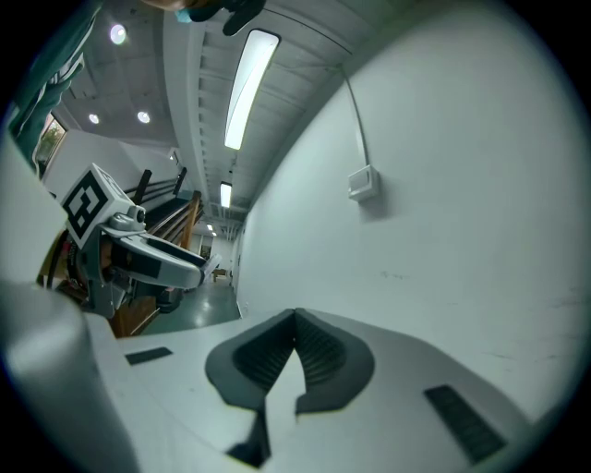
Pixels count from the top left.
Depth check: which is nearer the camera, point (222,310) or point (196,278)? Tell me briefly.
Between point (222,310) and point (196,278), the one more in the foreground is point (196,278).
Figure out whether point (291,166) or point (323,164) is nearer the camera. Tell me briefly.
Of point (323,164) and point (291,166), the shallower in depth is point (323,164).
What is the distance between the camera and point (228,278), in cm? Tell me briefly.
Point (228,278) is at a depth of 442.4cm.
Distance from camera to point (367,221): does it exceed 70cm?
no
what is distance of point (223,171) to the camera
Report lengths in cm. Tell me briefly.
From where the picture was taken, point (223,171) is about 233.8cm away.
